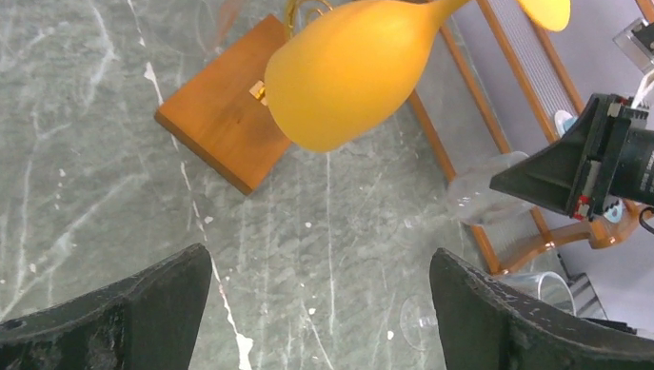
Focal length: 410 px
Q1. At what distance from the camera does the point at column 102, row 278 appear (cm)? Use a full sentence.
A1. From where the picture was taken, the point at column 102, row 278 is about 33.8 cm away.

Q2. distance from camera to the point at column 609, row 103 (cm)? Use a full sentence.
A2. The camera is separated from the point at column 609, row 103 by 30.6 cm.

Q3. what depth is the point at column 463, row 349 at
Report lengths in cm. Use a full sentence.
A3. In camera coordinates, the point at column 463, row 349 has a depth of 10.7 cm.

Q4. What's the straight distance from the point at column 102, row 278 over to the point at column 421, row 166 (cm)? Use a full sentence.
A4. Measured in 3D, the distance from the point at column 102, row 278 to the point at column 421, row 166 is 43.1 cm.

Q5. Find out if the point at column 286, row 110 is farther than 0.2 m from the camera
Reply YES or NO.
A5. YES.

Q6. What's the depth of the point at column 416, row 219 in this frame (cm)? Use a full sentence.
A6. Along the camera's viewing axis, the point at column 416, row 219 is 55.8 cm out.

